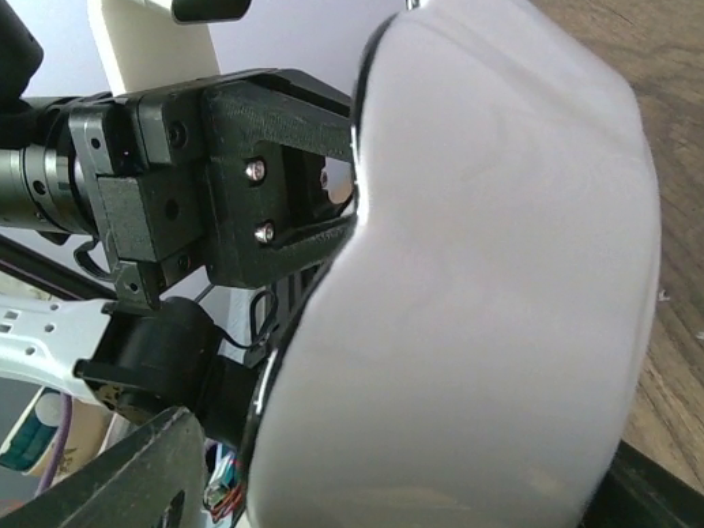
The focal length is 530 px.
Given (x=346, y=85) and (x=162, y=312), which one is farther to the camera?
(x=346, y=85)

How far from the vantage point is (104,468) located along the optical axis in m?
0.07

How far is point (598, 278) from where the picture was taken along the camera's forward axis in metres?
0.07

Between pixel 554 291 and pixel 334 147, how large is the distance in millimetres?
106

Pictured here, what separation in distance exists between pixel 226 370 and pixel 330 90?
28.1 centimetres

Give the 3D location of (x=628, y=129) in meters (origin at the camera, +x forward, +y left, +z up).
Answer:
(0.073, -0.039, 0.019)

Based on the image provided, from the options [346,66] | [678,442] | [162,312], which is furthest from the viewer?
[346,66]

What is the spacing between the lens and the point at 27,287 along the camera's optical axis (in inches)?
27.38

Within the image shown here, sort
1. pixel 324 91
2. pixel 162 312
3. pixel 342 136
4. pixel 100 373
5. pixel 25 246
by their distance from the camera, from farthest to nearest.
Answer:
pixel 25 246 > pixel 162 312 > pixel 100 373 > pixel 324 91 > pixel 342 136

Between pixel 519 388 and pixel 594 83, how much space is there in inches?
1.80

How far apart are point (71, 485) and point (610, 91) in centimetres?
9.0

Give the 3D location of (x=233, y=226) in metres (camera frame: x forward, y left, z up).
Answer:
(0.173, 0.038, 0.012)

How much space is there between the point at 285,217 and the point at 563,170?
0.419ft

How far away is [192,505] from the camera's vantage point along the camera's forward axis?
0.302 feet

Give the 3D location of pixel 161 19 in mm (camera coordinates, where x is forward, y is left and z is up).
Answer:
(168, 61, 78)

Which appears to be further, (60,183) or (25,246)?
(25,246)

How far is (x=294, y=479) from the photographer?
0.194 ft

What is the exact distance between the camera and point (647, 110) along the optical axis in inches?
12.40

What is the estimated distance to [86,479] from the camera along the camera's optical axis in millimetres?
67

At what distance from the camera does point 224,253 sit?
0.586 feet

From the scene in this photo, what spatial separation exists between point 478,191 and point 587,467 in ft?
0.12

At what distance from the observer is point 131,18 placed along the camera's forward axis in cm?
15.9

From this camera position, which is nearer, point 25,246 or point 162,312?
point 162,312
